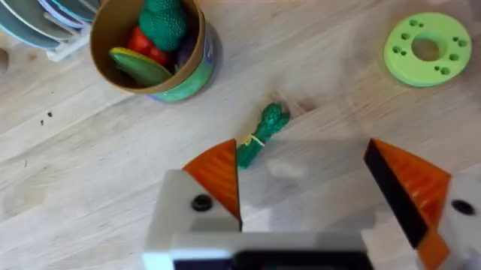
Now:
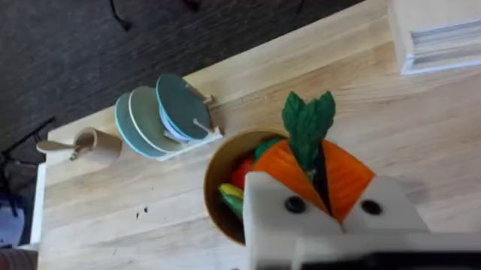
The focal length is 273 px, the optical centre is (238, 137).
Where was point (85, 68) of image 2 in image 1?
out of view
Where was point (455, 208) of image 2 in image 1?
[331, 36]
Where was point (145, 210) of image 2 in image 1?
[49, 114]
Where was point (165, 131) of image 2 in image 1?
[45, 13]
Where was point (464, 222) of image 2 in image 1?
[339, 46]
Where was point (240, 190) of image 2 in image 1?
[136, 52]
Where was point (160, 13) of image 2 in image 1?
out of view
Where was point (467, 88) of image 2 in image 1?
out of view
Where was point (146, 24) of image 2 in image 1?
out of view
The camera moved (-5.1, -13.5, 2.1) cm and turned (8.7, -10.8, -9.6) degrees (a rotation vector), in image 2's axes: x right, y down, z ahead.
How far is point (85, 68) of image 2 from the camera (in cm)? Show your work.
In image 1: out of view, so can't triangulate
Depth ≈ 212.0 cm
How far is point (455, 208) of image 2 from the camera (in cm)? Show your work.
In image 1: (331, 36)
Lens distortion: small
Without the rotation = (331, 36) rotated by (-8.7, 10.8, 9.6) degrees = (401, 96)
Shift in y = 96 - 208 = -112 px
Pixels from centre = 96 - 137 = -41 px
Depth = (focal length × move down - pixels from centre × move ahead) / shift = (273 × (-13.5) - (-41) × 2.1) / (-112) = (-3685.5 - (-86.1)) / (-112) = -3599.4 / (-112) = 32.1 cm
